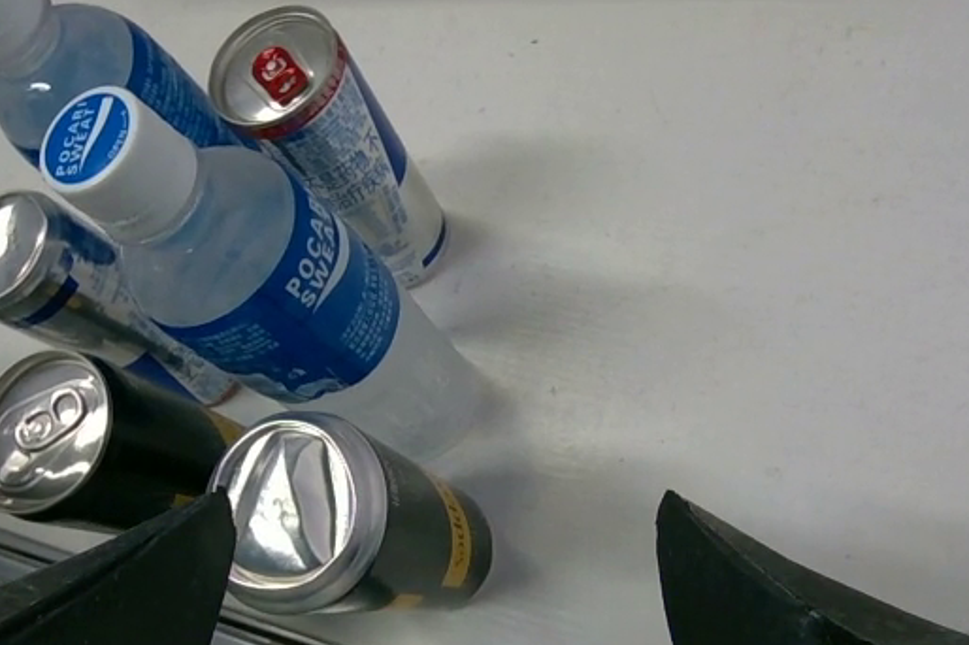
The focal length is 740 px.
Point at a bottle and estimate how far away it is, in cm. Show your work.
Pixel: (246, 268)
Endpoints: (190, 347), (323, 208)
Span in the image = sqrt((323 - 190)^2 + (347 - 208)^2) = 192 px
True span: about 5.6 cm
Distance from the camera = focal length * true span / span in the image = 740 * 5.6 / 192 = 21.6 cm
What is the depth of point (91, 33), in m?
0.239
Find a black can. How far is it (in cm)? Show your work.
Pixel: (82, 444)
Endpoints: (65, 523), (130, 376)
Span in the image = sqrt((130 - 65)^2 + (523 - 376)^2) = 161 px
True span: about 5.0 cm
Distance from the camera = focal length * true span / span in the image = 740 * 5.0 / 161 = 23.0 cm
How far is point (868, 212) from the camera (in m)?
0.319
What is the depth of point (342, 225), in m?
0.232
